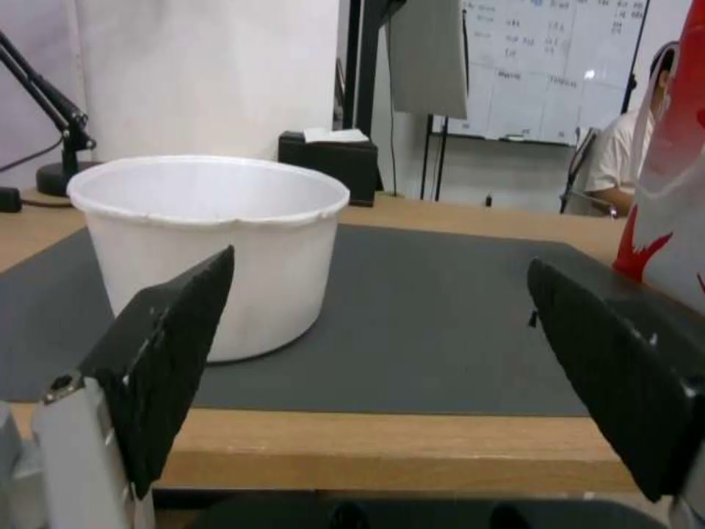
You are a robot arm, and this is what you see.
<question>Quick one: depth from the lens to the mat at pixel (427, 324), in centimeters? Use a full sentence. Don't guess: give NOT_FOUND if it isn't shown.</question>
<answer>The camera is separated from the mat at pixel (427, 324) by 36.9 centimeters.</answer>
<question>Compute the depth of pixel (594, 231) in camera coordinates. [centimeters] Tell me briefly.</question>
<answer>The scene depth at pixel (594, 231) is 78.7 centimeters.</answer>
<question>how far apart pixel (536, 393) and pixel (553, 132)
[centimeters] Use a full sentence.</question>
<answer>The actual distance between pixel (536, 393) and pixel (553, 132) is close to 312.4 centimeters.</answer>
